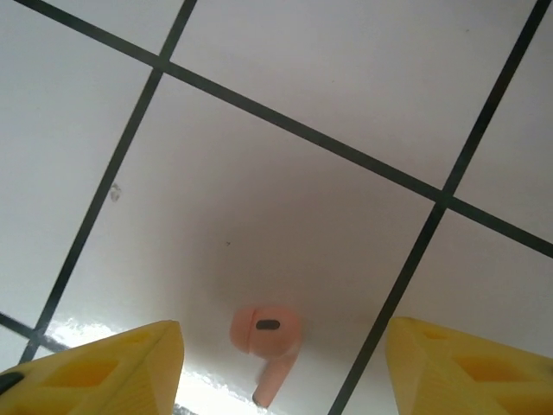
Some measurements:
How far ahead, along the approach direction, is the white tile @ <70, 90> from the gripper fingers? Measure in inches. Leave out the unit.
1.9
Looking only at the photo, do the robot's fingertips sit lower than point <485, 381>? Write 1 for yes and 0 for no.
0
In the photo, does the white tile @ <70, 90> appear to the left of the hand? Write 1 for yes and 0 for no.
1
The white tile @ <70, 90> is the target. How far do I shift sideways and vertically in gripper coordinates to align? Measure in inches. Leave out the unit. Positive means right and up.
(-2.8, 2.3)
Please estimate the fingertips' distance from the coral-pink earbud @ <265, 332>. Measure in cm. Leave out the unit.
0.7
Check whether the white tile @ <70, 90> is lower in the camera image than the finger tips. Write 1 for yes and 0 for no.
0
